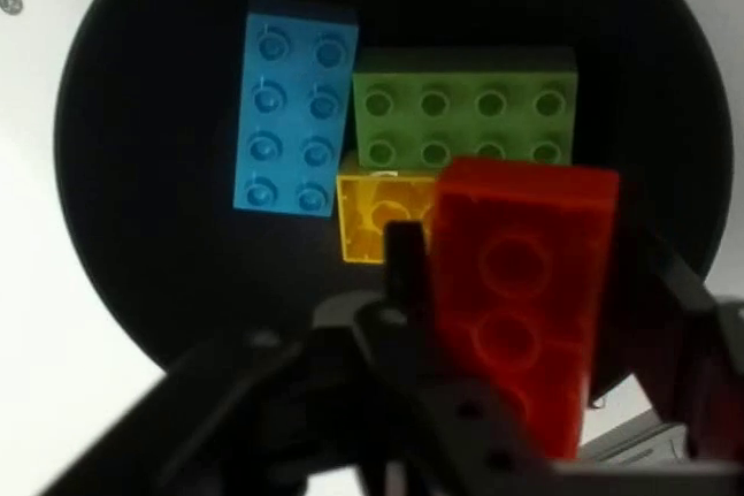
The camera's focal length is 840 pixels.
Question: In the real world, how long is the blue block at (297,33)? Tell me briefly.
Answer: Around 6.3 centimeters, longest side.

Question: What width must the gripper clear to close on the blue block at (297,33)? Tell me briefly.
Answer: Roughly 3.1 centimeters.

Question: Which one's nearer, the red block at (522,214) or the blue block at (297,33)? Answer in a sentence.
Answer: The red block is nearer the lens.

